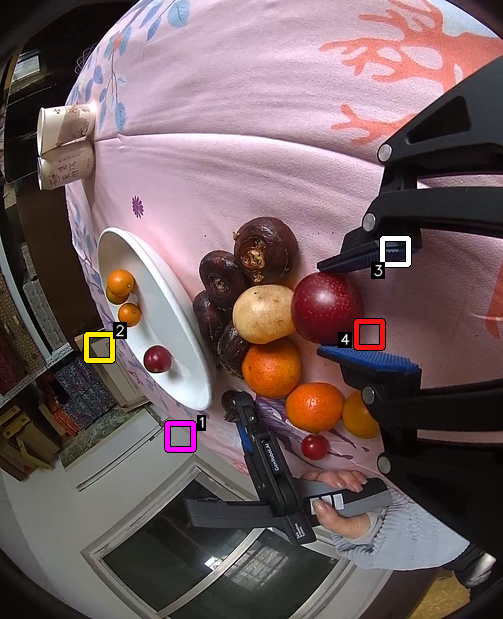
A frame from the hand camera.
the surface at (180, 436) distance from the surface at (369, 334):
1533 mm.
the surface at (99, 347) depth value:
1048 mm.
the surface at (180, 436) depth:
1293 mm.
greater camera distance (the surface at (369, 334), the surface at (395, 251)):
The surface at (369, 334).
